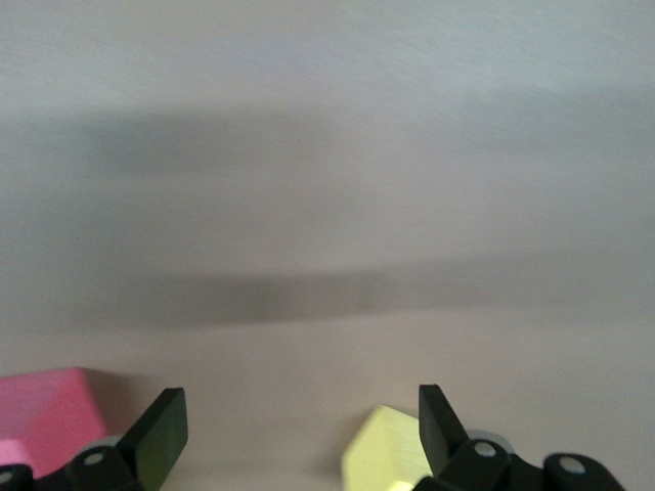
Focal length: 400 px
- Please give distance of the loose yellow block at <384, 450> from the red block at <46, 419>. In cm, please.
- About 20.3cm, straight-line.
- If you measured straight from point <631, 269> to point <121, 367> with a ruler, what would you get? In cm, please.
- They're about 34.4cm apart.
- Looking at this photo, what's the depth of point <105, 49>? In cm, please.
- Estimated at 19.9cm.
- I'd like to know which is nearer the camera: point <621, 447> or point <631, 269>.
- I'd say point <631, 269>.
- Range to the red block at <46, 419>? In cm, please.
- Around 22.9cm.
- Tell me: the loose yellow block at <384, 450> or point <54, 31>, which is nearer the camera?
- Closer: point <54, 31>
